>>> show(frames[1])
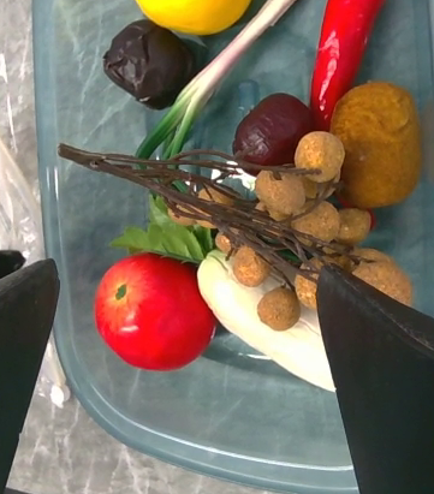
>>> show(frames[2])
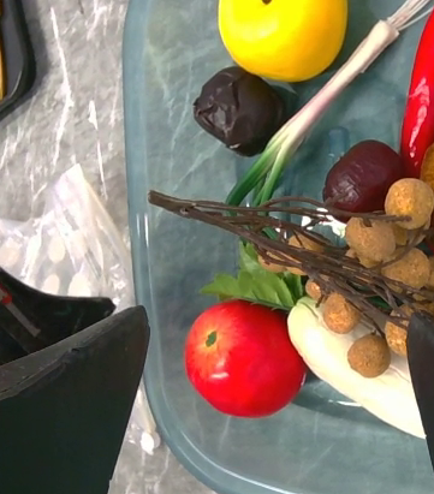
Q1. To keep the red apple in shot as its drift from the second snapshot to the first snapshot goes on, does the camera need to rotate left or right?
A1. left

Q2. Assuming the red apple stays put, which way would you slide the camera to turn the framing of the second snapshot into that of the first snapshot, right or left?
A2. right

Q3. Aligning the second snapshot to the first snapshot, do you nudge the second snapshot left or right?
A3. left

